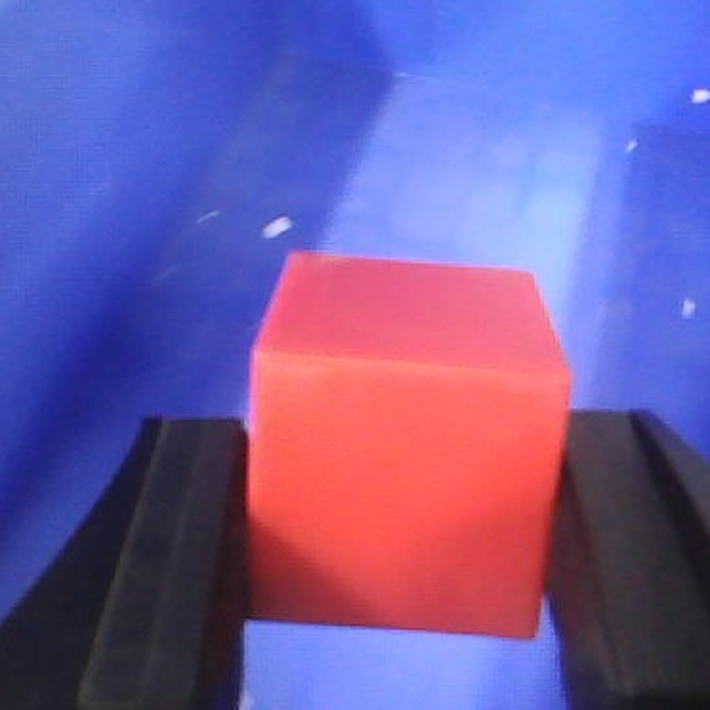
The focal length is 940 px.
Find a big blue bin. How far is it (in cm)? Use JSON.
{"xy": [655, 54], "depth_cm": 47.2}
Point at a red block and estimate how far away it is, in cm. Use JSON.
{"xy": [409, 380], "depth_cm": 10.1}
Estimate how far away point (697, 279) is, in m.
0.43
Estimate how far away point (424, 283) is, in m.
0.12
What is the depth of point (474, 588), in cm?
10.9
